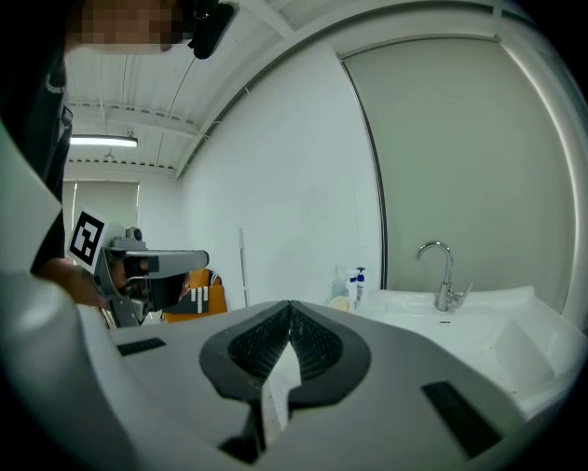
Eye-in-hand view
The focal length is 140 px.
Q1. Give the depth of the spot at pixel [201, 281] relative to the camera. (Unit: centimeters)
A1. 144.3 centimeters, roughly.

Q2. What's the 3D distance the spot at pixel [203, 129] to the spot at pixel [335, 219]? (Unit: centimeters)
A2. About 230.7 centimeters apart.

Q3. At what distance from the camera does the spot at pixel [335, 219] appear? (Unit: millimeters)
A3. The camera is 680 millimeters from the spot at pixel [335, 219].

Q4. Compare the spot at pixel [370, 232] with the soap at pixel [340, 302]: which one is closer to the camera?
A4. The soap at pixel [340, 302] is closest.

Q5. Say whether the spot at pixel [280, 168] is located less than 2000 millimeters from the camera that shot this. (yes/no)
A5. Yes.

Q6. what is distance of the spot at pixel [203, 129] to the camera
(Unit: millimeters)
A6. Its depth is about 1563 millimeters.

